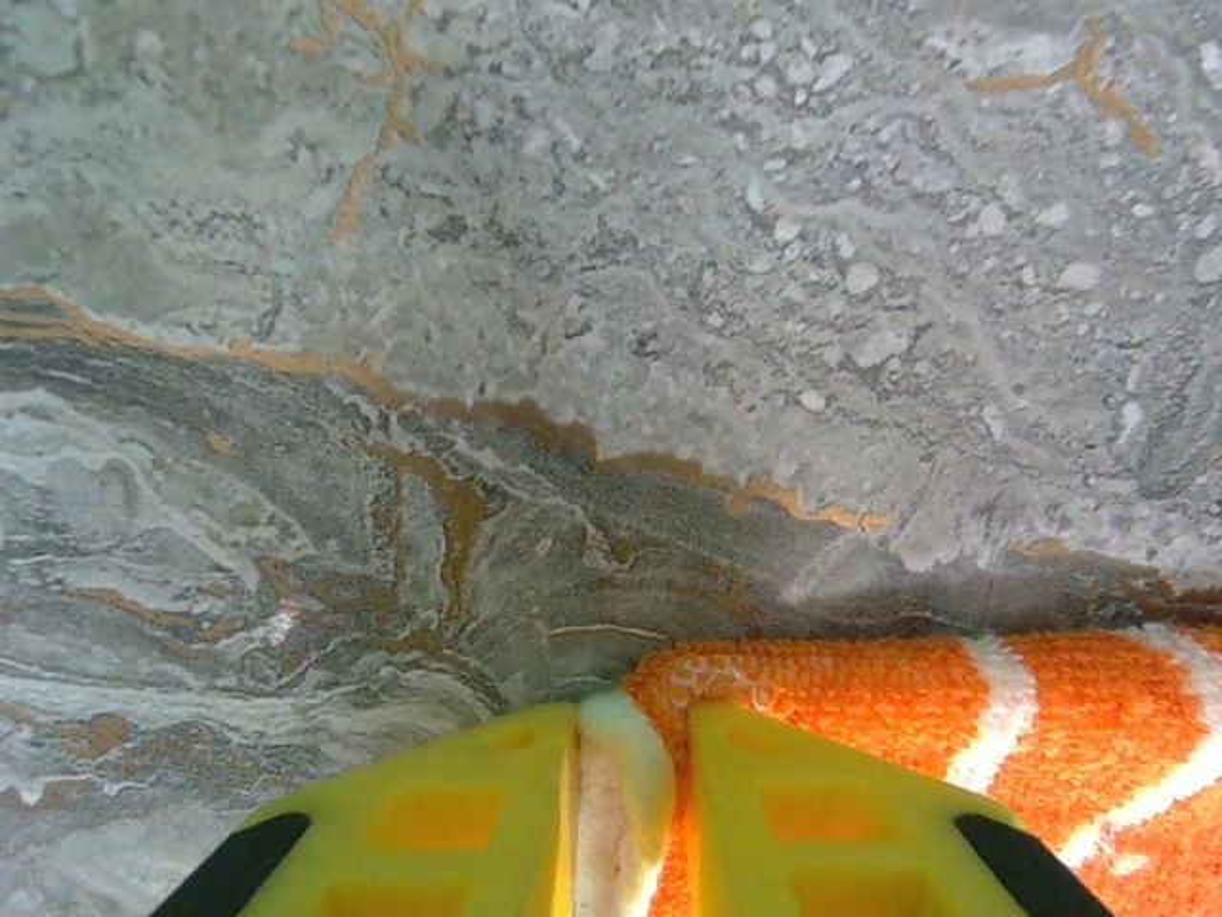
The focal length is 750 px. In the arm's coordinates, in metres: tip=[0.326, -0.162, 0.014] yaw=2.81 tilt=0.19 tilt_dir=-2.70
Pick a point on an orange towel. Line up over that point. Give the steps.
Orange towel: pixel (1089, 730)
Spot straight below the gripper: (630, 741)
Gap right in the image ≈ 0.053 m
Gap up in the image ≈ 0.005 m
Image right, in the arm's axes = (cos(yaw), sin(yaw)) = (cos(2.81), sin(2.81)) = (-0.946, 0.326)
Image up, in the arm's axes = (-sin(yaw), cos(yaw)) = (-0.326, -0.946)
Move = gap right × image right + gap up × image up = 0.053 × (-0.946, 0.326) + 0.005 × (-0.326, -0.946) = (-0.052, 0.013) m
Target = tip + move = (0.326, -0.162) + (-0.052, 0.013) = (0.274, -0.149) m
Length of the move = √((-0.052)² + 0.013²) = 0.054 m
Lined up to begin with (within 0.02 m)? 0.054 ≥ 0.02, so no
